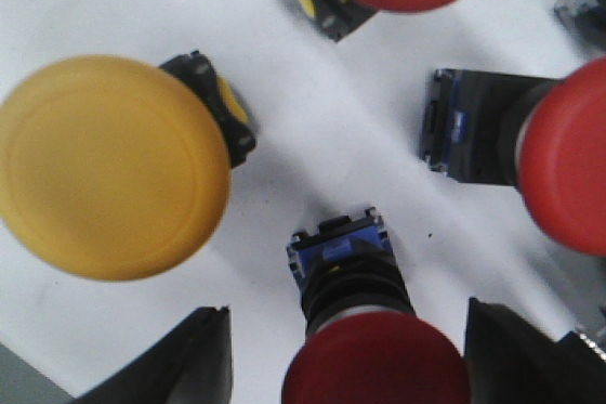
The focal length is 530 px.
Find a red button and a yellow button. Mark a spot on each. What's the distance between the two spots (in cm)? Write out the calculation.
Red button: at (376, 394), depth ~ 10.6 cm
Yellow button: at (116, 178), depth ~ 8.8 cm
Difference in the image plane ~ 6.0 cm
Depth difference = 10.6 - 8.8 = 1.8 cm
Straight-line distance = sqrt(difference in the image plane**2 + depth difference**2) = sqrt(6.0**2 + 1.8**2) = 6.3 cm
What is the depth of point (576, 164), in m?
0.098
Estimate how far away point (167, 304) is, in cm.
17.4
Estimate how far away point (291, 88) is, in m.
0.161
